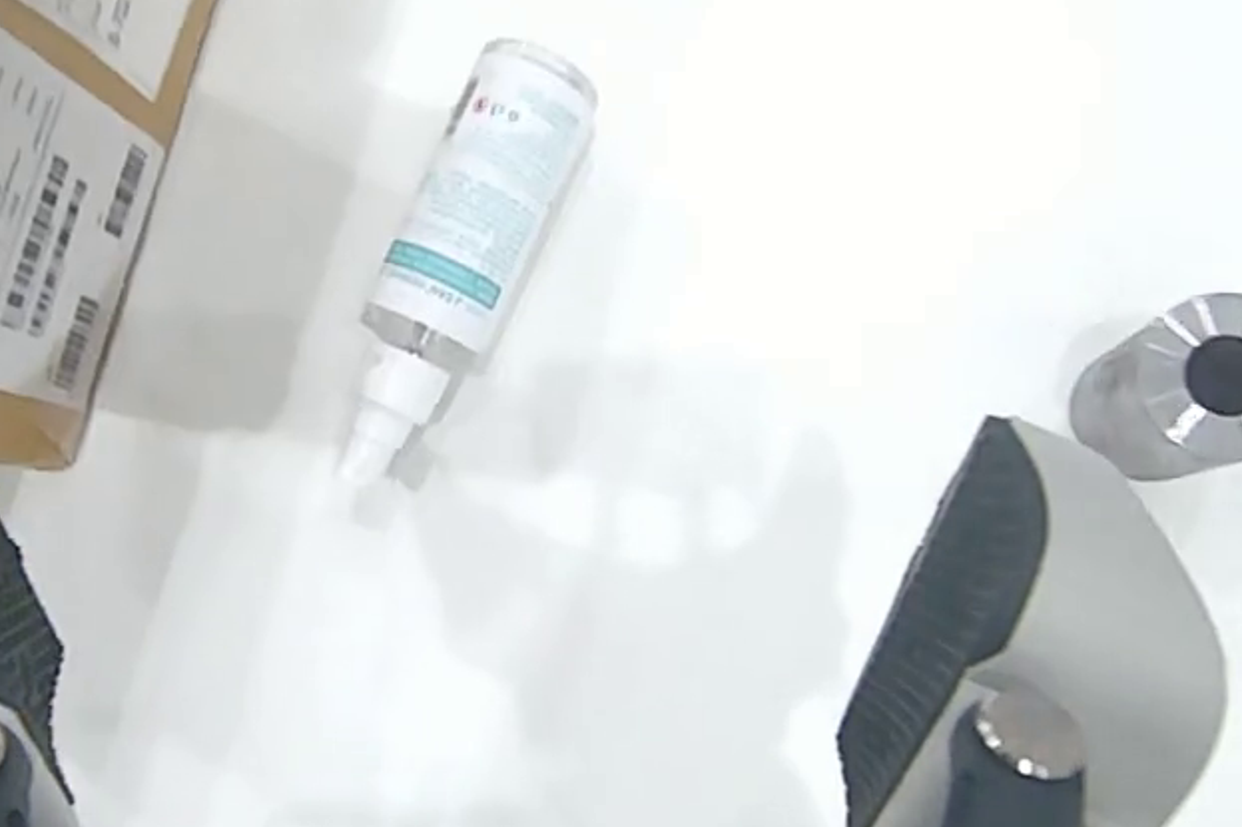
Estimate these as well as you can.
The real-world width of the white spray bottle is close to 41 millimeters.
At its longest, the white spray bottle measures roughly 143 millimeters.
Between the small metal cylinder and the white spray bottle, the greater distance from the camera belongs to the white spray bottle.
